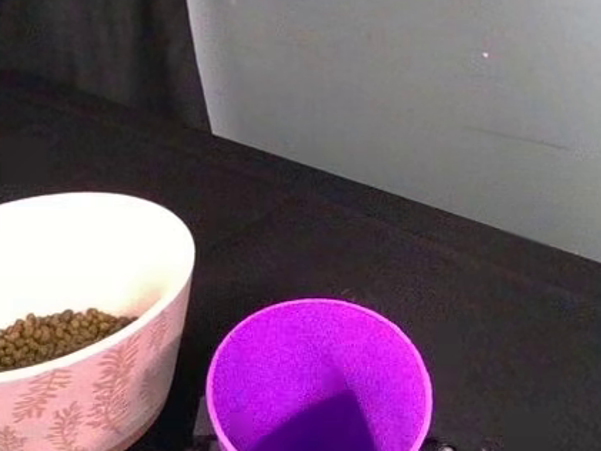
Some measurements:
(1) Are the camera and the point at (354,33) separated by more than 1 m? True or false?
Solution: False
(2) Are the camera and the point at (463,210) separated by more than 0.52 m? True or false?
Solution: True
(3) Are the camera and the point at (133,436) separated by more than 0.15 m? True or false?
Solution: True
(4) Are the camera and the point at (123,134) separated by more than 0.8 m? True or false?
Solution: False
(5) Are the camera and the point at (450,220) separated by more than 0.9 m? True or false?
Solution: False
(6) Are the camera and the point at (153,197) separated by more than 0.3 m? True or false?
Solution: True
